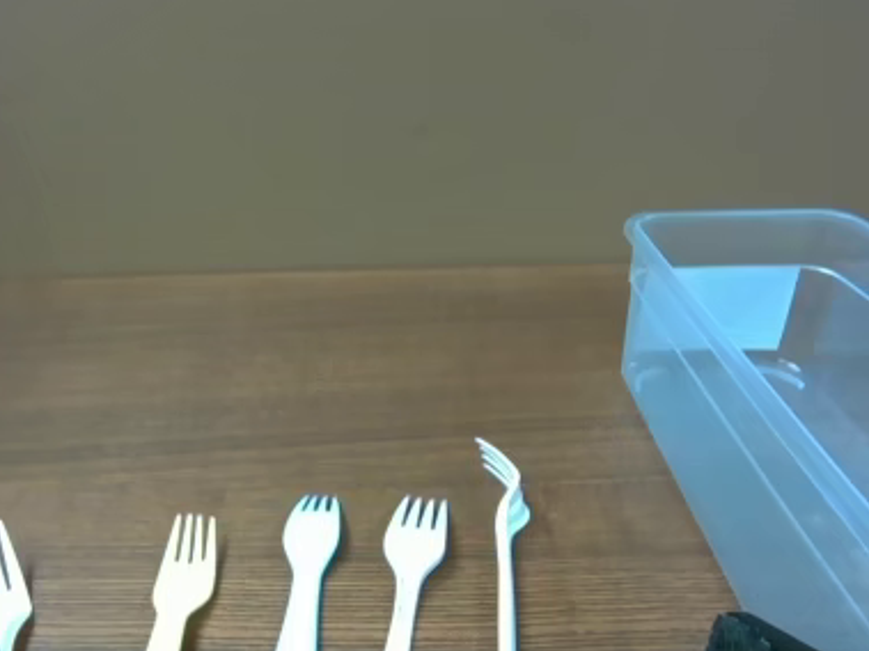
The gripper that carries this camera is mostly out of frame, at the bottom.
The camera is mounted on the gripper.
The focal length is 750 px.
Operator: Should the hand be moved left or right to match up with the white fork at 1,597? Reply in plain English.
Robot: To bring the tool in line with the white fork at 1,597, nudge it left.
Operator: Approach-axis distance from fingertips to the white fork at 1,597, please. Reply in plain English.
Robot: Looking down the gripper's axis, the fingertips are behind the white fork at 1,597 by 0.180 meters.
